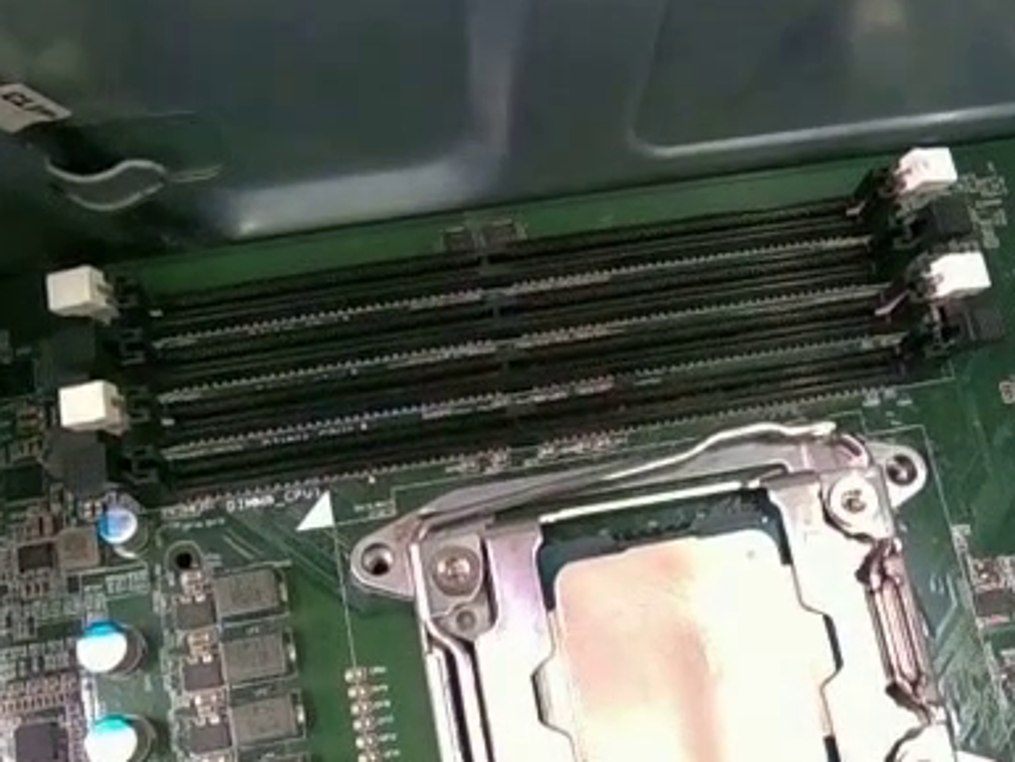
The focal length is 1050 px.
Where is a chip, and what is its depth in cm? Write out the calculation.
Pixel: (267, 721)
Edge pixels: (232, 726), (299, 714)
Apparent size = sqrt((299 - 232)^2 + (726 - 714)^2) = 68 px
Actual size: about 1.1 cm
Distance = focal length * actual size / apparent size = 1050 * 1.1 / 68 = 17.0 cm
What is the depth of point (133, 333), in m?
0.17
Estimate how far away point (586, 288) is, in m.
0.19
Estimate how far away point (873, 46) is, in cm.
17.2
